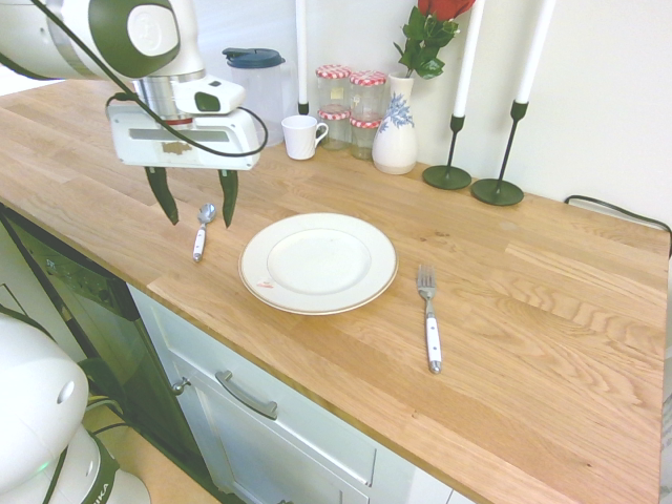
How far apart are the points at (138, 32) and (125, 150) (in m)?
0.214
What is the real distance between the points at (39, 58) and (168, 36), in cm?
12.7
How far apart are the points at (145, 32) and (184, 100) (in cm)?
10.1
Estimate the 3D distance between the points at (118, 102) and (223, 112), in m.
0.162
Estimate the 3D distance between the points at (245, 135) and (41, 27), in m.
0.223
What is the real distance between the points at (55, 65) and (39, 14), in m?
0.047
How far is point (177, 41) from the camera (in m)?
0.448
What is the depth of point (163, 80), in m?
0.486
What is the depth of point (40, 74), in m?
0.438
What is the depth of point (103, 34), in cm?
37.7
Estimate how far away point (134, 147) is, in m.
0.566
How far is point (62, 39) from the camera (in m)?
0.388
